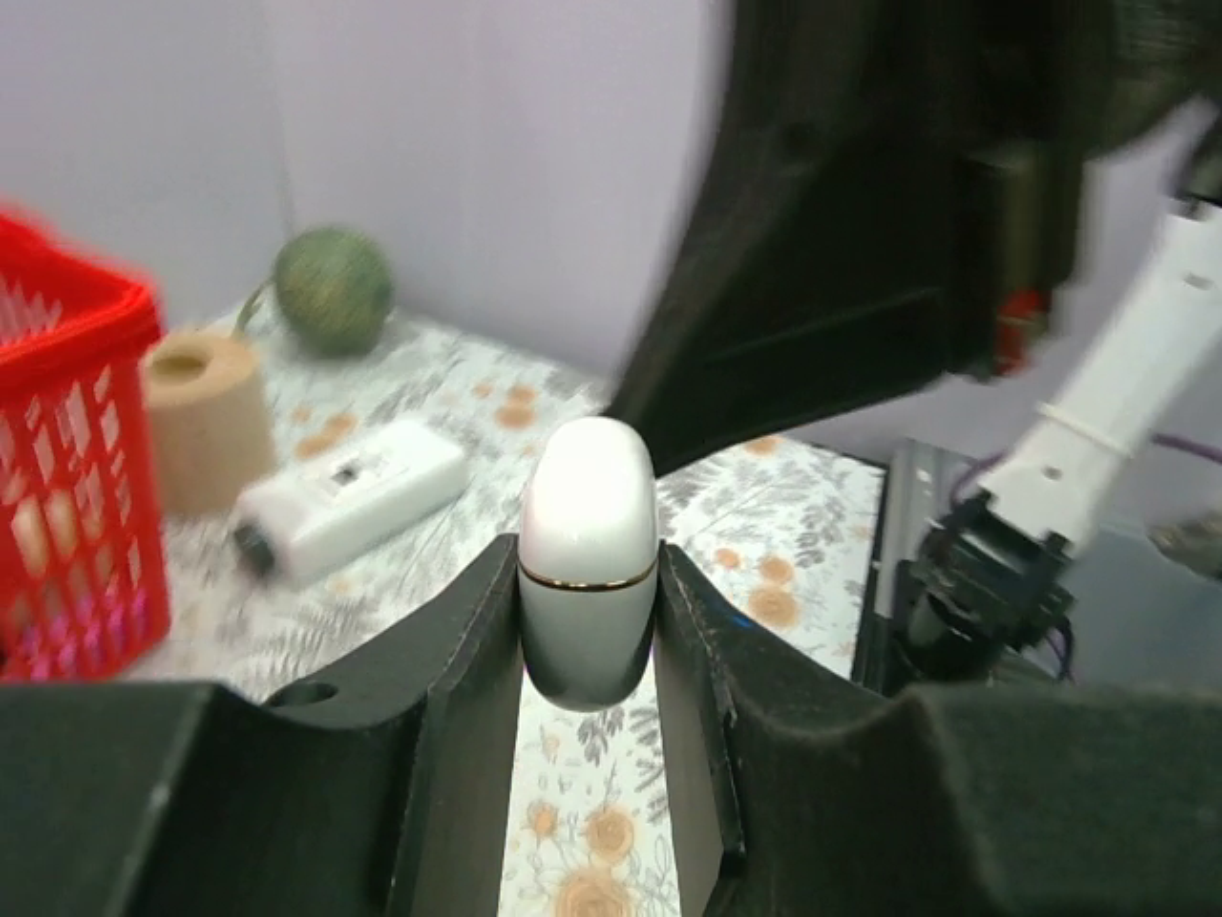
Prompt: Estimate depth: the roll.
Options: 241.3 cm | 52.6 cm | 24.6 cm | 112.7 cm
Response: 52.6 cm

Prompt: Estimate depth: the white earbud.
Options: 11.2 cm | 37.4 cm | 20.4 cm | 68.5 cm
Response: 11.2 cm

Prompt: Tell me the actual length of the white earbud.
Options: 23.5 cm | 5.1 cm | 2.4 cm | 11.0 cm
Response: 5.1 cm

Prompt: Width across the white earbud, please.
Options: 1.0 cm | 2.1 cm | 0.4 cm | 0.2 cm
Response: 2.1 cm

